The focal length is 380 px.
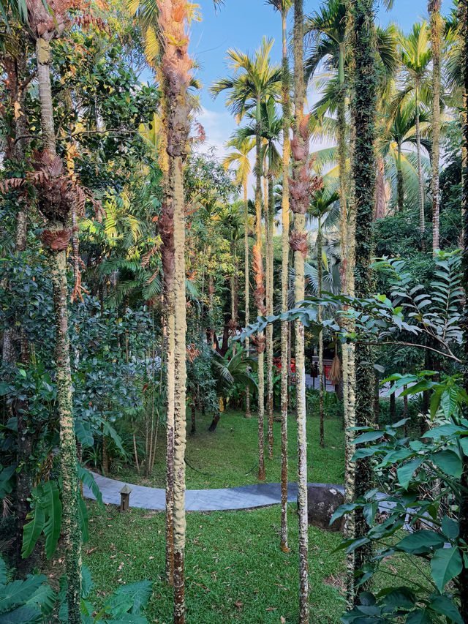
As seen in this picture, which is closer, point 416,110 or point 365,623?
point 365,623

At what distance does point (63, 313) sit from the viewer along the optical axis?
360 centimetres

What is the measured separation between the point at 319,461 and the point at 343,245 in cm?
723

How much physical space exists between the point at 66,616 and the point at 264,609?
10.6 ft

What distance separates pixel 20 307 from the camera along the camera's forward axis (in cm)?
488

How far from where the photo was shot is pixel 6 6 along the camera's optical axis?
12.0ft

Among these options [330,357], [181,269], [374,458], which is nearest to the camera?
[374,458]

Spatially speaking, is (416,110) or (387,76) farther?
(416,110)

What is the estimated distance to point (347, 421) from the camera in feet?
16.5

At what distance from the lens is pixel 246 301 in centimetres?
1596

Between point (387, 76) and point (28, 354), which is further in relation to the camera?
point (387, 76)

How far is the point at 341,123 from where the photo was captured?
8.58 m

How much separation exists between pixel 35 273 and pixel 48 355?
4.14 feet

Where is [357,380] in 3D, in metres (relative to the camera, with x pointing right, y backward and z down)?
(1.31, -3.99, 0.73)

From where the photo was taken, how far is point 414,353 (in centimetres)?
1026

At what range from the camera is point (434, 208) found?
879cm

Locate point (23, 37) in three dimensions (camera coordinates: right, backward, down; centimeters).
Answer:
(-274, -489, -356)

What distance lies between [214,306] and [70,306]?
11.4 metres

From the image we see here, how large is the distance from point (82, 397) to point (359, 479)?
3.40 m

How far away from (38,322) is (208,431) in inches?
438

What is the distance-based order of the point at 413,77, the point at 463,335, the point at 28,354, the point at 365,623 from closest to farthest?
the point at 365,623 → the point at 463,335 → the point at 28,354 → the point at 413,77

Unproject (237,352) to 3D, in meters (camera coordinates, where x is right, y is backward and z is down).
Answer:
(0.14, -16.28, 1.77)

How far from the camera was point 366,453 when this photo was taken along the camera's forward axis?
1.55 metres
